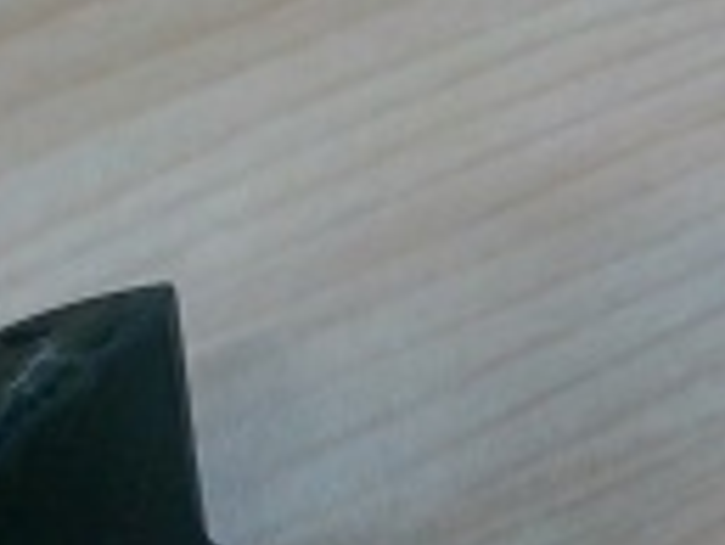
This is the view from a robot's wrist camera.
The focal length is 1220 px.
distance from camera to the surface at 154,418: 8.8 centimeters.
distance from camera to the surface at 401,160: 13.1 centimeters.
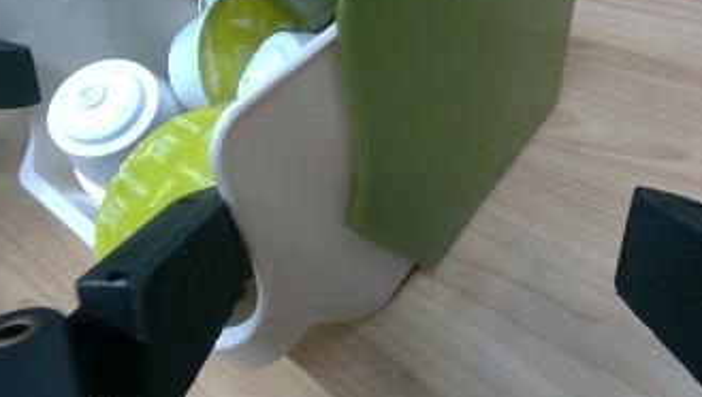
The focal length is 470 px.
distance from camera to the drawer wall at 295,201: 9.6 centimeters.
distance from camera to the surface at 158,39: 19.8 centimeters.
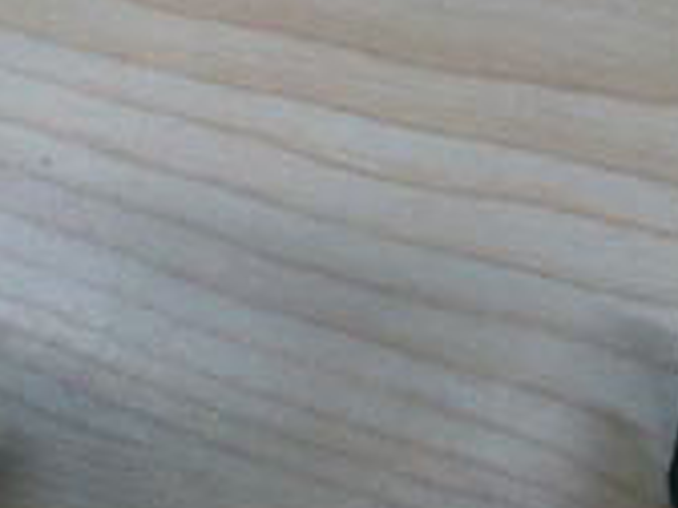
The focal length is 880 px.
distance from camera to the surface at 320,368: 10.7 centimeters.
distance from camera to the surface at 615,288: 11.7 centimeters.
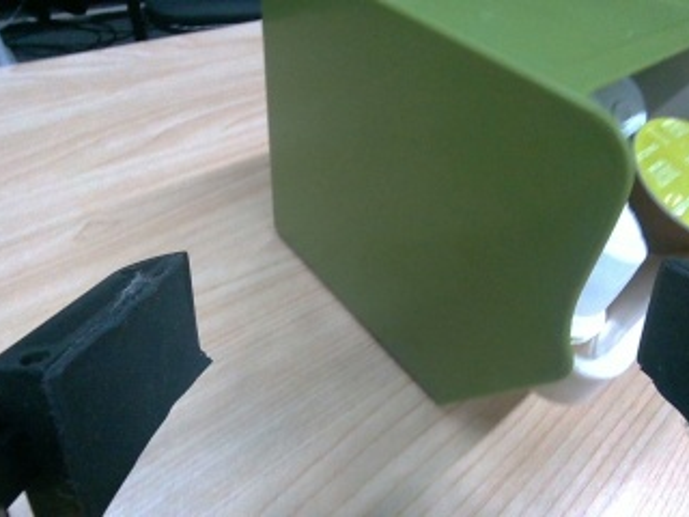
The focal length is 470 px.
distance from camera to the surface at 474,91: 10.4 centimeters.
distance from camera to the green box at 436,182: 12.7 centimeters.
